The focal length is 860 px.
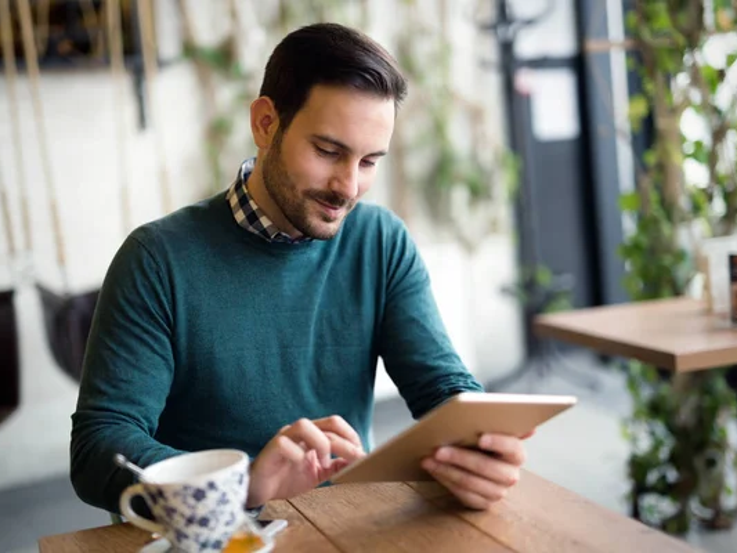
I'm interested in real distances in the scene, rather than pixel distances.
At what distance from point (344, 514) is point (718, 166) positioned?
6.52 ft

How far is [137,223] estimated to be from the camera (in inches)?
148

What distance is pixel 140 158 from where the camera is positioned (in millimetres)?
3730

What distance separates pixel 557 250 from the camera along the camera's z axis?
4894 mm

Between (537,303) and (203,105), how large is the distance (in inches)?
80.5

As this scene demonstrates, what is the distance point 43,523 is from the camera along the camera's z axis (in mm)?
3144

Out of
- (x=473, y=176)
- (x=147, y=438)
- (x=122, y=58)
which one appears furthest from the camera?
(x=473, y=176)

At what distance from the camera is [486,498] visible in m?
1.02

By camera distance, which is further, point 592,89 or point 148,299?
point 592,89

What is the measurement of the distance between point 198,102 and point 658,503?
2.53 m

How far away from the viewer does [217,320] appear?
135cm

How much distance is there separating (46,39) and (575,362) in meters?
3.15

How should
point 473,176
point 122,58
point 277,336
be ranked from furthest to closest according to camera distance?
point 473,176, point 122,58, point 277,336

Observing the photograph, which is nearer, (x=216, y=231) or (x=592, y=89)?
(x=216, y=231)

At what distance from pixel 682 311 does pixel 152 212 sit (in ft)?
7.80

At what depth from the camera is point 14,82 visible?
3.41m

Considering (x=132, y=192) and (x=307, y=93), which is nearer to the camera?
(x=307, y=93)

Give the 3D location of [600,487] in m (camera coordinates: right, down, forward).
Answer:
(0.84, 0.77, 3.12)

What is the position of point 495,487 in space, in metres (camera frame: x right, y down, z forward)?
(0.15, 0.25, 1.02)

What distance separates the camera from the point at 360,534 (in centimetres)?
97

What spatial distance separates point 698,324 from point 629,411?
2049 millimetres

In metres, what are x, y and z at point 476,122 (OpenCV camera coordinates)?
(0.57, -0.81, 4.51)

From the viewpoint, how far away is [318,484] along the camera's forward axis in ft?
4.04
